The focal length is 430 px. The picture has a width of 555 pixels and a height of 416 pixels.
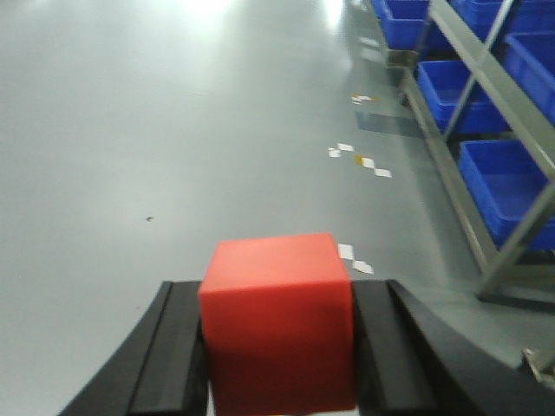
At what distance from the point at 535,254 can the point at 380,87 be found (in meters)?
1.349

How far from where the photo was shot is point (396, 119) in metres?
2.213

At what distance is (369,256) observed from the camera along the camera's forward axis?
1.470m

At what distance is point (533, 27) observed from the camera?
5.009ft

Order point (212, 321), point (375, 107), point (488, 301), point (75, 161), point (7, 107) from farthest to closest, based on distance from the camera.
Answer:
point (375, 107)
point (7, 107)
point (75, 161)
point (488, 301)
point (212, 321)

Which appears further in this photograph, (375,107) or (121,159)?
(375,107)

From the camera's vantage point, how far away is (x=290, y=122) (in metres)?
2.028

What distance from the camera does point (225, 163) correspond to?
1723mm

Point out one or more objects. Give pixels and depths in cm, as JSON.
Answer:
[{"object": "red cube", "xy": [277, 321], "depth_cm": 9.4}]

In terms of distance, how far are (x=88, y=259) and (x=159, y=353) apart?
1.317 metres

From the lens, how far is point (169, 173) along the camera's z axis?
161.9cm

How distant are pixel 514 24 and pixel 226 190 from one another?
45.45 inches

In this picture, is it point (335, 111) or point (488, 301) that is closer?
point (488, 301)

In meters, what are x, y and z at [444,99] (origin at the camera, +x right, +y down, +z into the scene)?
(0.754, -0.427, 1.968)

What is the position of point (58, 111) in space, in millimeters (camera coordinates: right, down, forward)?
(-911, -337, 1785)

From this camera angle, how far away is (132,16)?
259.2 cm

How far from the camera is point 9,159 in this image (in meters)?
1.527

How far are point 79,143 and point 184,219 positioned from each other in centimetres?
56.6
